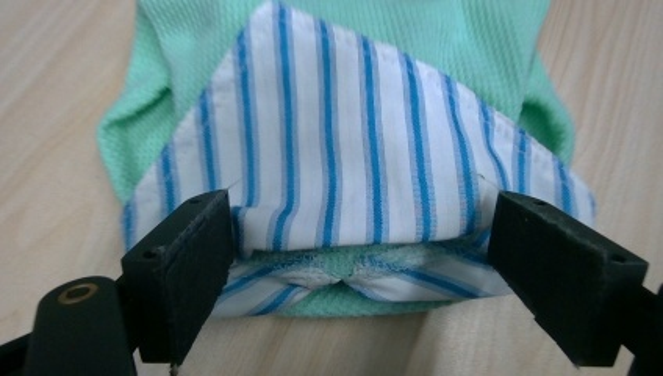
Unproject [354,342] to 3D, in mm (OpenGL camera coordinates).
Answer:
(8, -54, -119)

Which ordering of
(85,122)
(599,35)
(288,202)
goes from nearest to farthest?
(288,202)
(85,122)
(599,35)

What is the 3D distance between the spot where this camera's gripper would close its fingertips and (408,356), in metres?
0.055

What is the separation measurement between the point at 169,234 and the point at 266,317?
0.205 ft

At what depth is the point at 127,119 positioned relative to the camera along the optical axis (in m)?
0.135

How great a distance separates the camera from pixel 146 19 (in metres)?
0.142

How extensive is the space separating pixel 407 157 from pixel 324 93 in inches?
1.20

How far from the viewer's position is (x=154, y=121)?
0.128 meters

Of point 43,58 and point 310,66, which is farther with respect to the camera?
point 43,58

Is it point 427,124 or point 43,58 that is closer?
point 427,124

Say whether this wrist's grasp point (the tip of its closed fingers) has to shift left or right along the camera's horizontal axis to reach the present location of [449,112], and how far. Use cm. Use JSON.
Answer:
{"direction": "right", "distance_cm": 2.5}

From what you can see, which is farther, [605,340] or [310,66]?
[310,66]

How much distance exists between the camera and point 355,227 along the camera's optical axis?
9.3cm

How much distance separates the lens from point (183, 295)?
0.069m

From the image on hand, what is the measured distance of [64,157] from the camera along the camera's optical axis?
135mm

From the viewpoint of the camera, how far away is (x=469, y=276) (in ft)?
0.325

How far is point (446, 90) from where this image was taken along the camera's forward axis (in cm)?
10.0

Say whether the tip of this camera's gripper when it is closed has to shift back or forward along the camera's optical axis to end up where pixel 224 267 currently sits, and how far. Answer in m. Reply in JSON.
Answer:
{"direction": "back", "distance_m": 0.024}

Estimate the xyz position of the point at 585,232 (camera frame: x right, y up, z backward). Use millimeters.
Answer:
(53, -9, -71)

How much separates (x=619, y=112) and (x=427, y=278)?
5.05 inches

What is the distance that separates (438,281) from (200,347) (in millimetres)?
83

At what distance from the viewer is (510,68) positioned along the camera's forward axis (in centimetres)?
11.2

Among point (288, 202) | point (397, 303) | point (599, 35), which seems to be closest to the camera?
point (288, 202)

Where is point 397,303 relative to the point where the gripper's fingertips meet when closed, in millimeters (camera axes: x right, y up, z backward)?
(14, -33, -5)

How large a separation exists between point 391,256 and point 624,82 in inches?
5.80

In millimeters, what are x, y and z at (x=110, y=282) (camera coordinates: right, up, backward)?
(-42, -18, -64)

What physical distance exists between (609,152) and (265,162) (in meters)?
0.146
